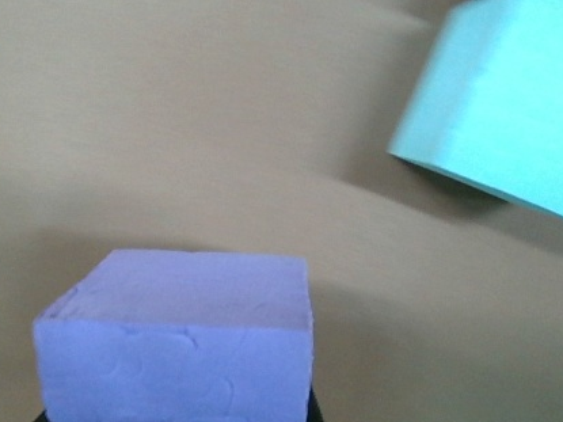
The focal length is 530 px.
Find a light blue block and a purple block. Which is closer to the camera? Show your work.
Light blue block: pixel (531, 109), depth ≈ 15.9 cm
Purple block: pixel (174, 357), depth ≈ 11.0 cm
Comparison: 11.0 < 15.9
Closer: purple block
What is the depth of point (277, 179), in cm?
22.3
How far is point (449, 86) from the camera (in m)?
0.18
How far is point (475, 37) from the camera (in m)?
0.17
